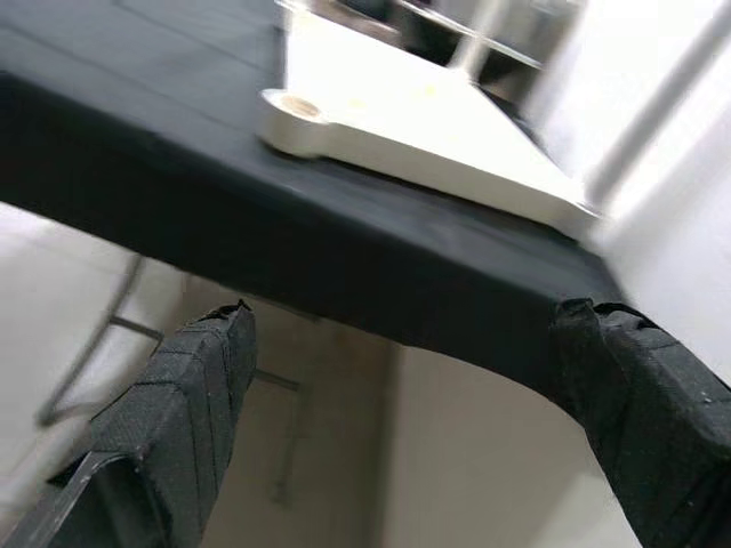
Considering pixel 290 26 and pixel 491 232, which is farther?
pixel 290 26

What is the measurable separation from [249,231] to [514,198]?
289 mm

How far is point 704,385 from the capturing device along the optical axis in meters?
0.07

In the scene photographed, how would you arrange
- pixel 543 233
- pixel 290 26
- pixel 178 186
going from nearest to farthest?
1. pixel 178 186
2. pixel 543 233
3. pixel 290 26

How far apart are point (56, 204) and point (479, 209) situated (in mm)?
375

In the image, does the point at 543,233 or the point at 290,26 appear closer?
the point at 543,233

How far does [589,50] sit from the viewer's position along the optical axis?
2.630 feet

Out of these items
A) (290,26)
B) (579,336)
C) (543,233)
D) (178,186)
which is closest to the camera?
(579,336)

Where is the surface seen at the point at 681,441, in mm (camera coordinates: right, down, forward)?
(44, 24, 65)

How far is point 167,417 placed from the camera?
0.07 m

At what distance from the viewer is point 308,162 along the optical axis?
415 millimetres

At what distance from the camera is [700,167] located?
17.85 inches

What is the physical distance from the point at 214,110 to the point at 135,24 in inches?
8.86

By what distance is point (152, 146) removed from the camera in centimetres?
34.5

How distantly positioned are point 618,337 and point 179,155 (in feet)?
1.10

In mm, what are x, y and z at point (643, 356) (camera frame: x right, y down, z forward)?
(45, 14, 75)

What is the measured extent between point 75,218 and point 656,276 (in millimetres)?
513

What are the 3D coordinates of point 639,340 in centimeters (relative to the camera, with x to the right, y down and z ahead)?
(4.7, 1.2, 7.9)

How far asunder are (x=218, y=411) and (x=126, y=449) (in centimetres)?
2.5

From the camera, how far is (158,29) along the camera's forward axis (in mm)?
572

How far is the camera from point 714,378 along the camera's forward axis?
0.07m

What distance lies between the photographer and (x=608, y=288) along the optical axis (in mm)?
451

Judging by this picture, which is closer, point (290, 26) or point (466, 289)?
point (466, 289)
